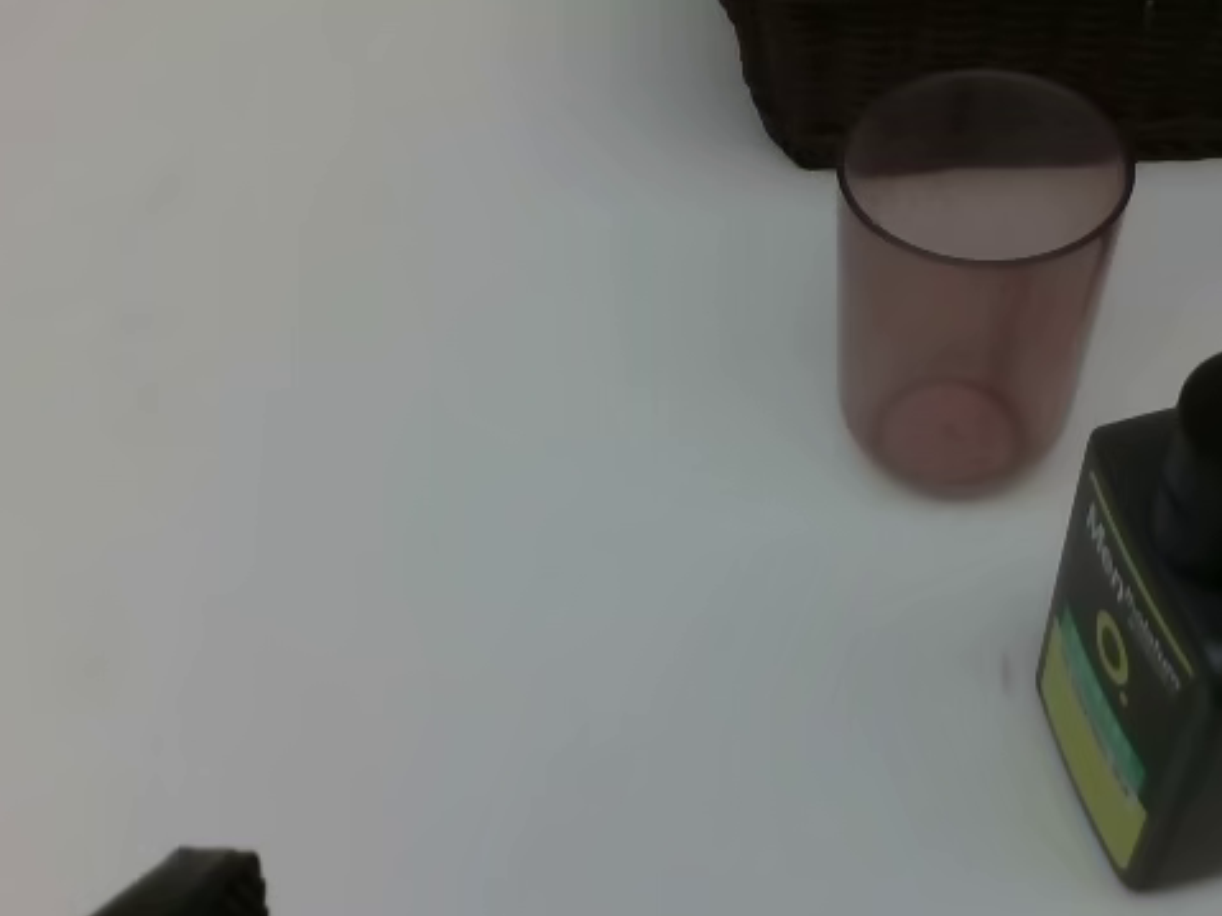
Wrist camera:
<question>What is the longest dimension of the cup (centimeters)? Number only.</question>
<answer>10.6</answer>
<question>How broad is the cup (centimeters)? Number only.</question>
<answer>6.2</answer>
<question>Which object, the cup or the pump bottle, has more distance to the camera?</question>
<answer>cup</answer>
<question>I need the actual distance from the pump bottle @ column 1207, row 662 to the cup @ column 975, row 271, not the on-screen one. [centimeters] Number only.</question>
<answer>10.6</answer>
